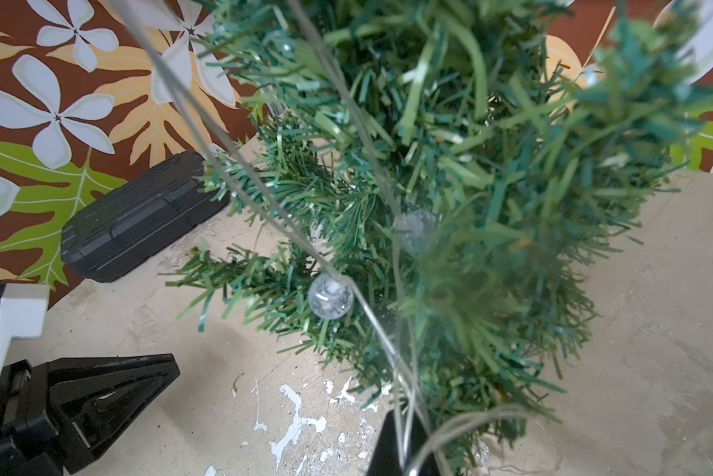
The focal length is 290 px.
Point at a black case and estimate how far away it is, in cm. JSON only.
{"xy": [144, 215], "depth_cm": 46.8}
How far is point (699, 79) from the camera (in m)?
0.34
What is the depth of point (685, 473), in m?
0.23
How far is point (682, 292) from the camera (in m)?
0.31
